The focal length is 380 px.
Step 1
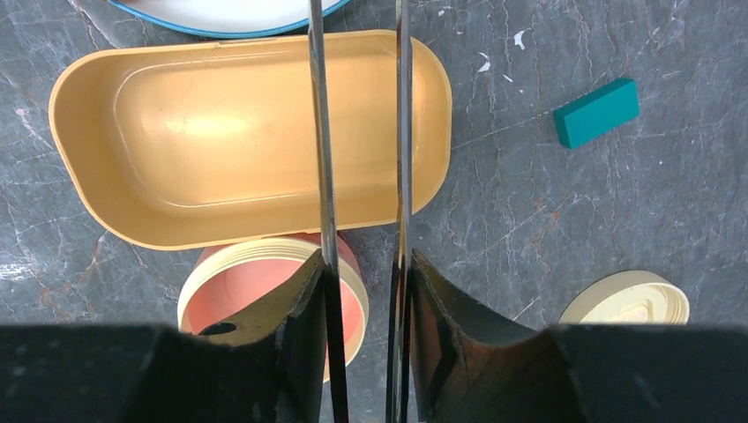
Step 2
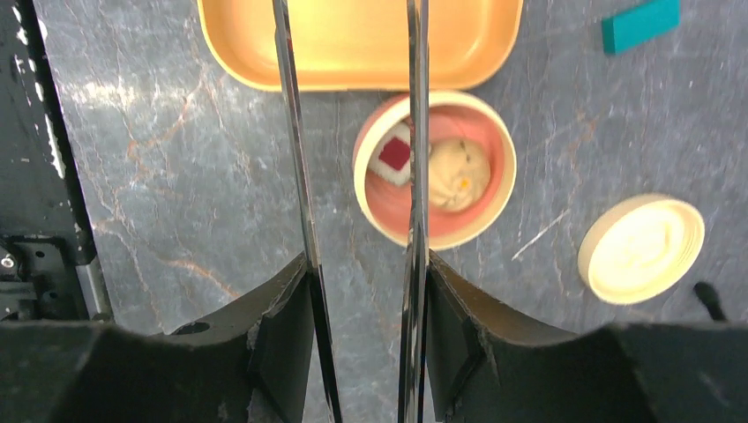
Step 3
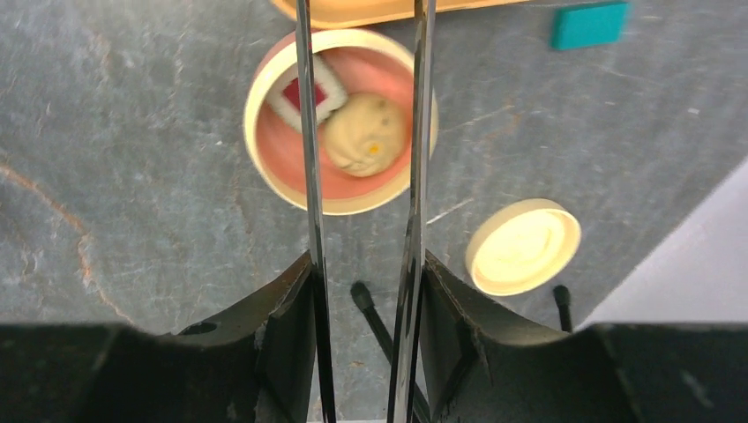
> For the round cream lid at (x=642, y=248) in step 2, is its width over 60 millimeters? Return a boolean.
True
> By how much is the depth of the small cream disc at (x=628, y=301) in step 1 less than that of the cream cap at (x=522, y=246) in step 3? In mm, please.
63
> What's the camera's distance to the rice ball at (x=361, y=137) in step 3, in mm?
246
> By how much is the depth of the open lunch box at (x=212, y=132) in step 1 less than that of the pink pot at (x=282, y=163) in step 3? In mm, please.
36
